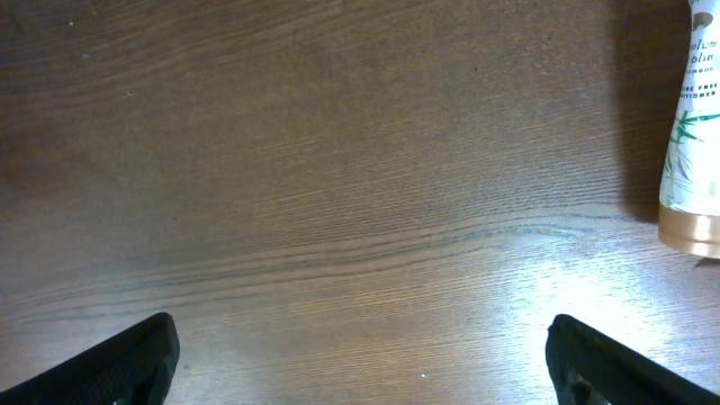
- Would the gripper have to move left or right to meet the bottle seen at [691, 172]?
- Right.
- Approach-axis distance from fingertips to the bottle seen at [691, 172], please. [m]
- 0.117 m.
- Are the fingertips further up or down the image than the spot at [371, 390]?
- Up.
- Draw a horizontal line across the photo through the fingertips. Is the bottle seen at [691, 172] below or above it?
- Above.
